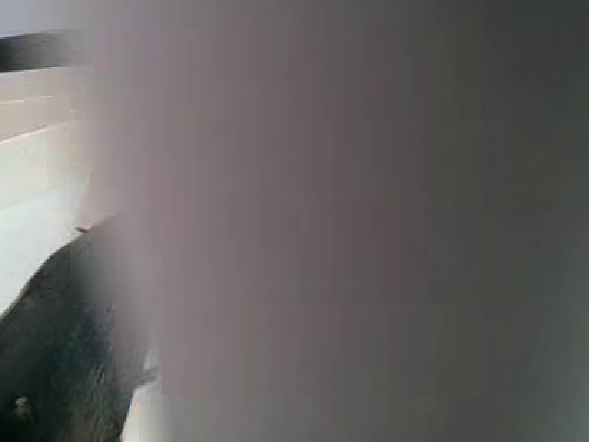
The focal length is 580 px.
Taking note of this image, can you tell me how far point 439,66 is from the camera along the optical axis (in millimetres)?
70

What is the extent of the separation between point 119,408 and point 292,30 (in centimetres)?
5.6

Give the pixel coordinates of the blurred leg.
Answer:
[412,203]

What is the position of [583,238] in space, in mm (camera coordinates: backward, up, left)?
(-60, -2, -30)

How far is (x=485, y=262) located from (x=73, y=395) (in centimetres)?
5.1

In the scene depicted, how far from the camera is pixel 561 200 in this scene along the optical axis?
6.2cm

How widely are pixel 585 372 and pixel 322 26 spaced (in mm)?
52

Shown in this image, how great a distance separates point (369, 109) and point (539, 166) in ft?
0.073

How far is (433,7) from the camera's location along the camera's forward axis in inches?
2.68

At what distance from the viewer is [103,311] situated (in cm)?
7.6

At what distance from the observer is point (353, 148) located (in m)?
0.077

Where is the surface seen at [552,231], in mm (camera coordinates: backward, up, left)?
(-61, -1, -27)

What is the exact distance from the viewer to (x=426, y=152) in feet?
0.242

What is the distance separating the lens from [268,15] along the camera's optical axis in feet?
0.281

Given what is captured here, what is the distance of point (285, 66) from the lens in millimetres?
80
